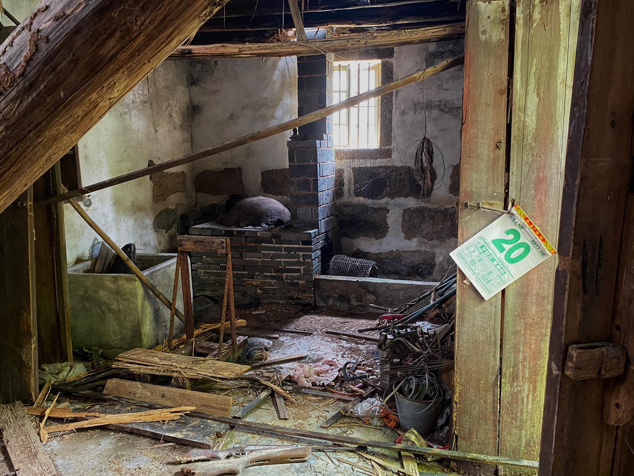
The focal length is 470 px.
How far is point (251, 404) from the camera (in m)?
3.283
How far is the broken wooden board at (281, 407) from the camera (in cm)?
326.2
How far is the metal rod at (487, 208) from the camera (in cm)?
232.4
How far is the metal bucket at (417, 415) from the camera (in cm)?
288.1
